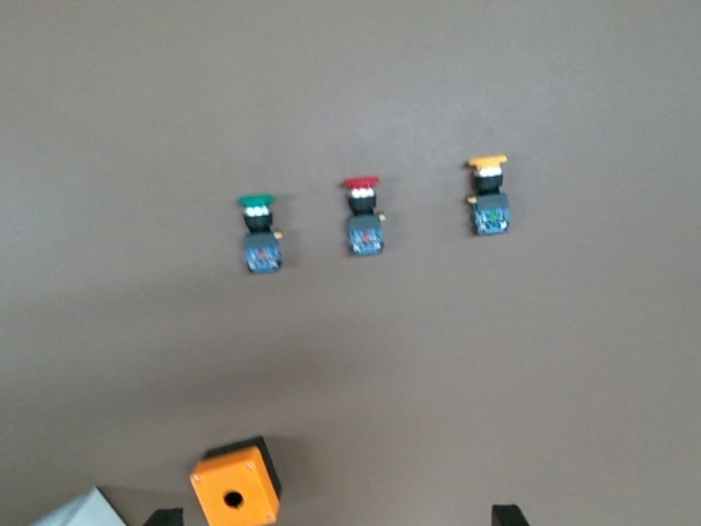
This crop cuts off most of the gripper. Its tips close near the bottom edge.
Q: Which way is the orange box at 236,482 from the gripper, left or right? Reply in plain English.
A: The orange box at 236,482 is positioned to the gripper's left.
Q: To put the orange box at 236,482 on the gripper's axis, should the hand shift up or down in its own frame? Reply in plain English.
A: For pointing at the orange box at 236,482, the required vertical shift in the end effector's frame is down.
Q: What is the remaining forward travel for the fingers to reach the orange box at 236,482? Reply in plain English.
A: Moving straight along its axis, the tool tip reaches the level of the orange box at 236,482 after 377 mm.
